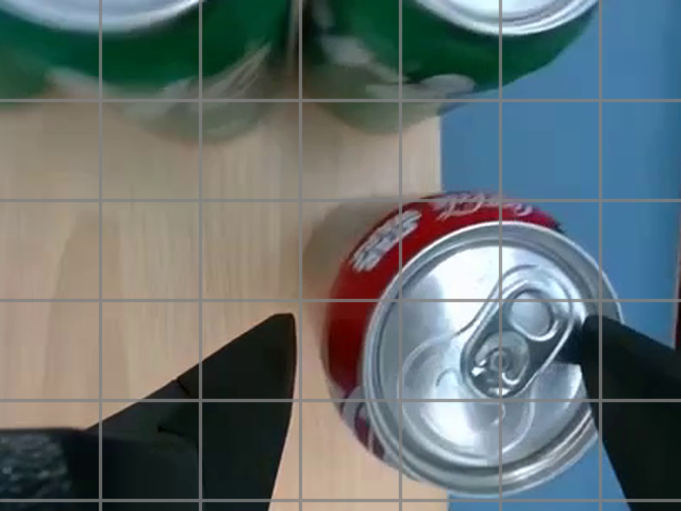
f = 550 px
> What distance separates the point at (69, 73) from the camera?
Estimated at 4 in.
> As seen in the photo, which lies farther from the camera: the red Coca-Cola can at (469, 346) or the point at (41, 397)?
The point at (41, 397) is further.
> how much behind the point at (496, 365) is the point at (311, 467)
About 5 in.
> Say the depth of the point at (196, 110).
6 in or so.
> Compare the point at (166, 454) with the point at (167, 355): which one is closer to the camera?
The point at (166, 454) is the nearer one.
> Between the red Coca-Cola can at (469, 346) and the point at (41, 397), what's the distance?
Looks like 7 in.
